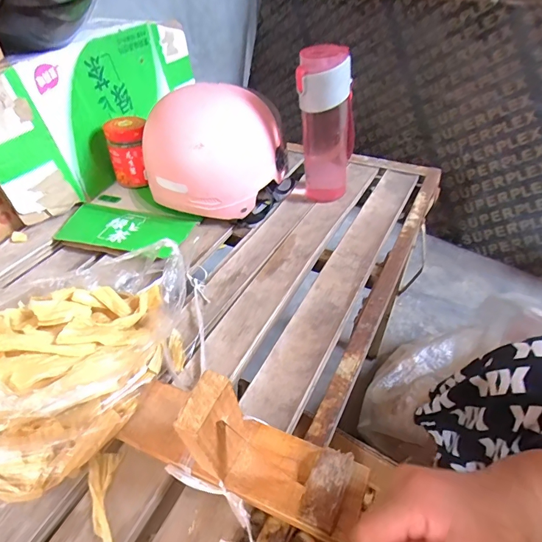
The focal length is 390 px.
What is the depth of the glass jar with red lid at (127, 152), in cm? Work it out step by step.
Edge pixels: (123, 116), (126, 187)
True size ≈ 12.2 cm
Size in the image = √((126 − 123)² + (187 − 116)²) = 71 px
Distance from the camera = focal length × true size ÷ size in the image = 390 × 12.2 ÷ 71 = 67.0 cm
